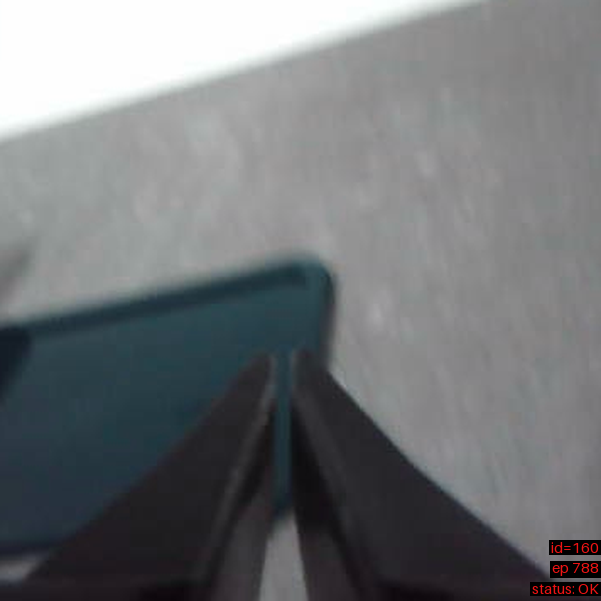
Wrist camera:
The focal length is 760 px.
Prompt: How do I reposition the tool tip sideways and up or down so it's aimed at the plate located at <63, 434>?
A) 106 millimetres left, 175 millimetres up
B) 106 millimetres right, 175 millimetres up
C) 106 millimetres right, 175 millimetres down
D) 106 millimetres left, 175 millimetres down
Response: D) 106 millimetres left, 175 millimetres down

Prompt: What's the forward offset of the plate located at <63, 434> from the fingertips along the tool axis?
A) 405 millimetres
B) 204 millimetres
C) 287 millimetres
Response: B) 204 millimetres

